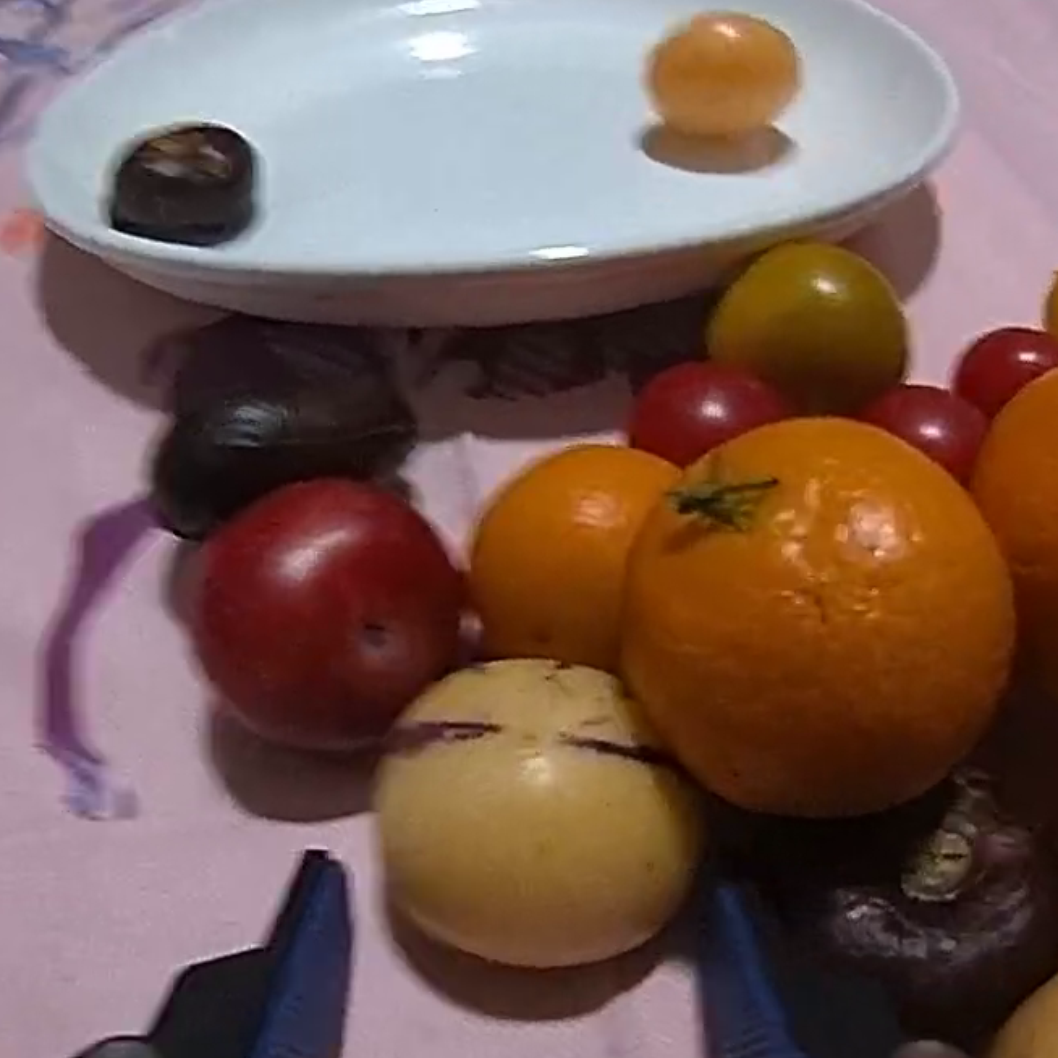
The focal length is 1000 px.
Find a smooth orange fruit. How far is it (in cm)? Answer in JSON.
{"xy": [819, 594], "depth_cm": 9.5}
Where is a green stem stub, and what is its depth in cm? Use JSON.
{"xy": [728, 507], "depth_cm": 10.0}
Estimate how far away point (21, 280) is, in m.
0.243
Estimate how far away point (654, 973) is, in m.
0.124
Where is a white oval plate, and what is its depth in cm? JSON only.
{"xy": [440, 112], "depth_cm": 27.6}
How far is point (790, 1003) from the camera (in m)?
0.088
